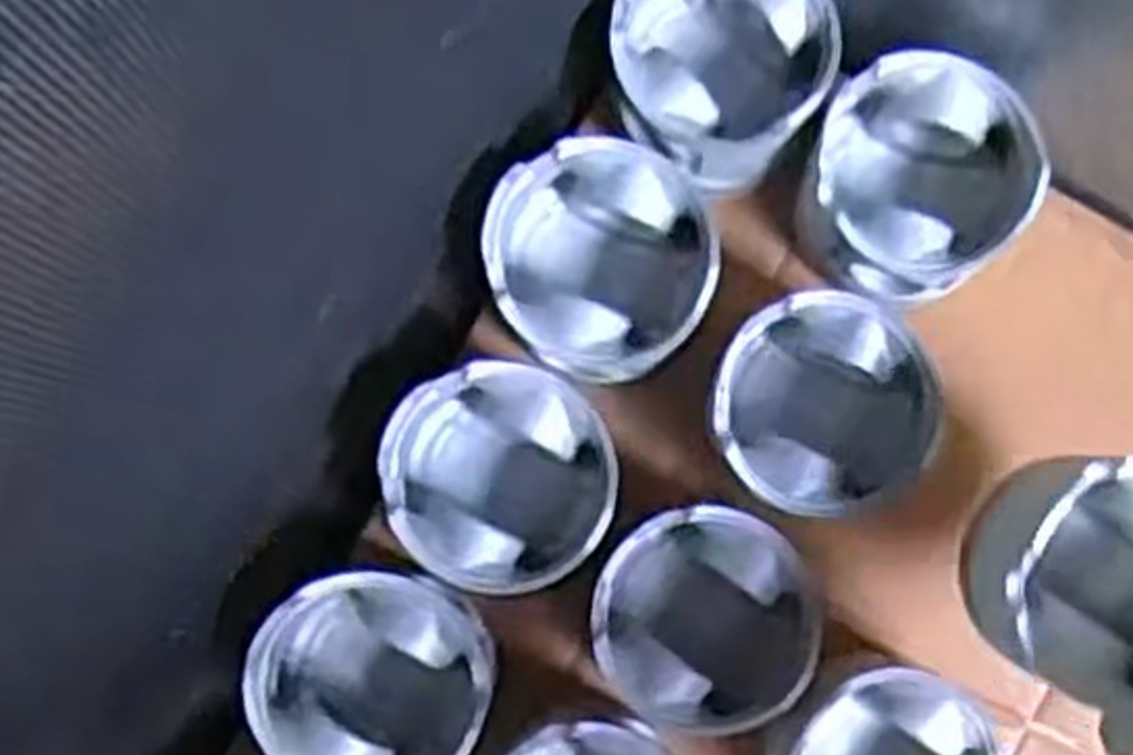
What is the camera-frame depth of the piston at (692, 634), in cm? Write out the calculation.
Edge pixels: (589, 619), (823, 619)
True span across the line of sight ≈ 10.2 cm
Apparent span = 823 - 589 = 234 px
Focal length ≈ 1420 px
Depth = focal length · true span / apparent span = 1420 · 10.2 / 234 = 61.9 cm
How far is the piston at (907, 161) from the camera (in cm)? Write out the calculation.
Edge pixels: (804, 176), (1052, 176)
True span across the line of sight ≈ 10.9 cm
Apparent span = 1052 - 804 = 248 px
Depth = focal length · true span / apparent span = 1420 · 10.9 / 248 = 62.4 cm
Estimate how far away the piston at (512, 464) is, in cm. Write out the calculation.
Edge pixels: (377, 475), (618, 475)
True span across the line of sight ≈ 10.2 cm
Apparent span = 618 - 377 = 241 px
Depth = focal length · true span / apparent span = 1420 · 10.2 / 241 = 60.1 cm
